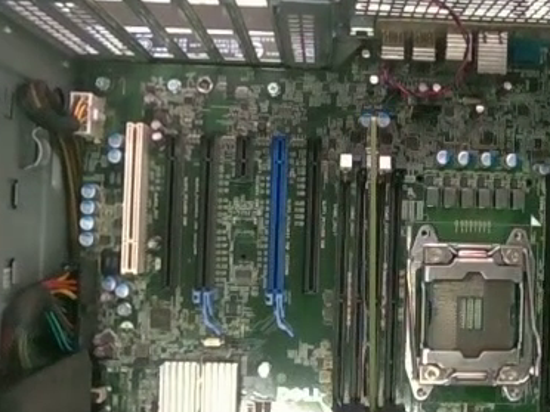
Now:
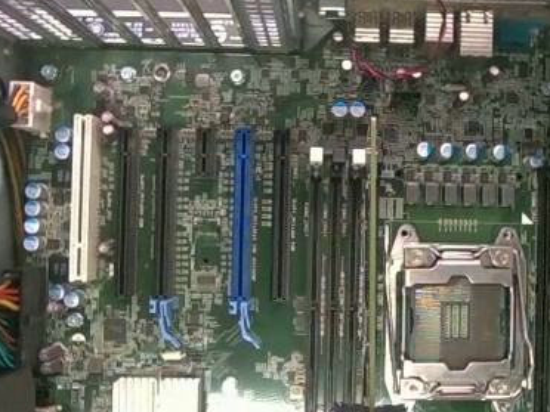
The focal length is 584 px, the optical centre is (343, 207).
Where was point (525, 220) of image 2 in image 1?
[534, 222]
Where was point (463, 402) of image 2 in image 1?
[476, 387]
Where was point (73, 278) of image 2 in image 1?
[124, 270]
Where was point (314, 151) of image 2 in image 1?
[343, 157]
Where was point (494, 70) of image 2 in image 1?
[507, 85]
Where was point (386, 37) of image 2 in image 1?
[410, 55]
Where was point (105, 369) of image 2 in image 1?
[151, 354]
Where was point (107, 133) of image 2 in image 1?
[155, 139]
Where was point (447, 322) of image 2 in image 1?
[462, 314]
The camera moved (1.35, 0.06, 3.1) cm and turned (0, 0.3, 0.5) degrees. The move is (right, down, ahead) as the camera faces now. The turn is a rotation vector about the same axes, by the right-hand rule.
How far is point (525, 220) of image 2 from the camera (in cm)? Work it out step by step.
In image 1: (534, 222)
Lens distortion: small
Corrected for the turn = (534, 222) rotated by (0, -0.3, -0.5) degrees = (531, 220)
Parallax in x = 531 - 525 = 6 px, too small to triangulate
Depth by eye: about 32.0 cm
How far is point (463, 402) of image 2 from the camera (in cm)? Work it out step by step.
In image 1: (476, 387)
Lens distortion: small
Corrected for the turn = (476, 387) rotated by (0, -0.3, -0.5) degrees = (474, 386)
Parallax in y = 386 - 402 = -16 px
Pixels from centre = 386 - 207 = 179 px
Depth = (focal length * move down - pixels from centre * move ahead) / parallax = (584 * 0.06 - 179 * 3.1) / (-16) = (35.04 - 554.9) / (-16) = -519.86 / (-16) = 32.5 cm
